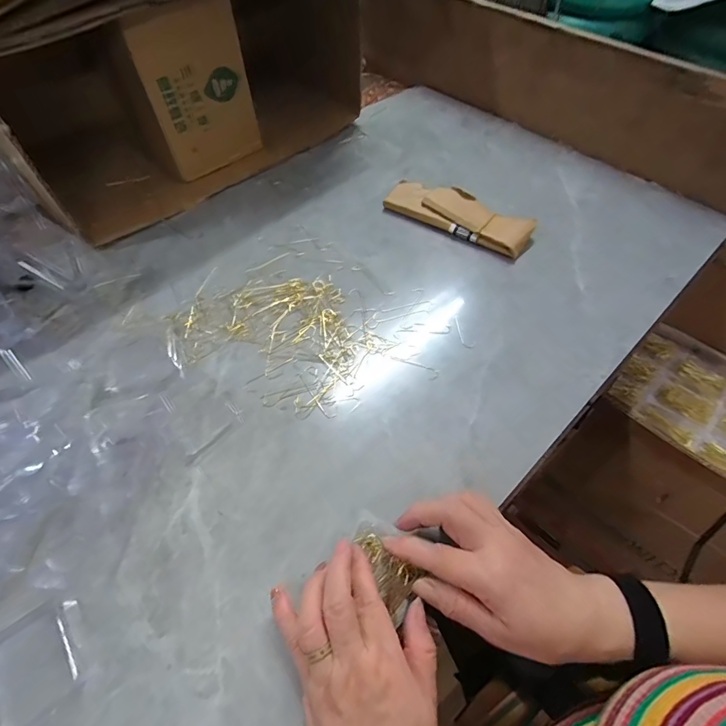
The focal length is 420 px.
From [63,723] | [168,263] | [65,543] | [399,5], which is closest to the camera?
[63,723]

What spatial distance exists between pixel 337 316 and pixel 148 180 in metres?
0.40

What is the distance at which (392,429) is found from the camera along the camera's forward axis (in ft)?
1.29

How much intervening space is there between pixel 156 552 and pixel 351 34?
29.29 inches

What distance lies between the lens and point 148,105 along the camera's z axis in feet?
1.80

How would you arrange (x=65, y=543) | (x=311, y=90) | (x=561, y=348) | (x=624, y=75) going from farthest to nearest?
(x=311, y=90) → (x=624, y=75) → (x=561, y=348) → (x=65, y=543)

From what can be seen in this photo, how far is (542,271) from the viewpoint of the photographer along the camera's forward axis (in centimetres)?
53.3

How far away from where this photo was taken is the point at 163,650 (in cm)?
29.8

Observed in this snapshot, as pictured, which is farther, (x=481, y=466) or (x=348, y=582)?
(x=481, y=466)

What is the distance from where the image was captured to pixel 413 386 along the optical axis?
1.395ft

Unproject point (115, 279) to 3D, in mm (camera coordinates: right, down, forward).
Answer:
(-302, -102, 512)

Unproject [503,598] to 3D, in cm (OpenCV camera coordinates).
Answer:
(9.0, 15.1, 27.0)

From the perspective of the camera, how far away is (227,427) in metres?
0.40

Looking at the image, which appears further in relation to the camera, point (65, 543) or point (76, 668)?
point (65, 543)

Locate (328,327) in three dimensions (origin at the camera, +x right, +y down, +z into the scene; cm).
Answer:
(-3.9, -4.0, 46.7)

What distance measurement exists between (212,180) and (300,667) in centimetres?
64.2

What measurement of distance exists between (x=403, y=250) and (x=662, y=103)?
0.43 m

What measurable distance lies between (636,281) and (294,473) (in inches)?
19.56

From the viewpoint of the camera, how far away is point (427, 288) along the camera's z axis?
0.50 m

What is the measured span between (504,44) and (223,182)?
538mm

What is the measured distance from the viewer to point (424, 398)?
16.45 inches

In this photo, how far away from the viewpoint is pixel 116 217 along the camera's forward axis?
0.59 m

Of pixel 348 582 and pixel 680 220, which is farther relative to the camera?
pixel 680 220
